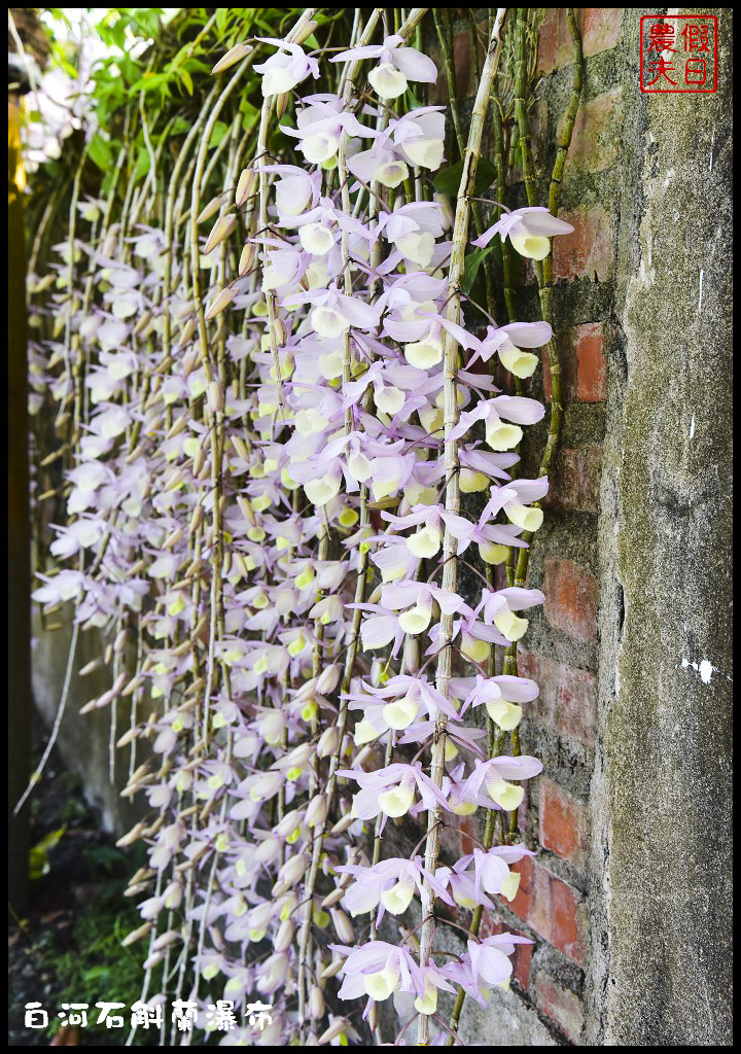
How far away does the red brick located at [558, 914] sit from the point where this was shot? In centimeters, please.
approx. 69.2 centimeters
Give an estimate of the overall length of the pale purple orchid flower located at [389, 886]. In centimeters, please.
approx. 5.1 centimeters
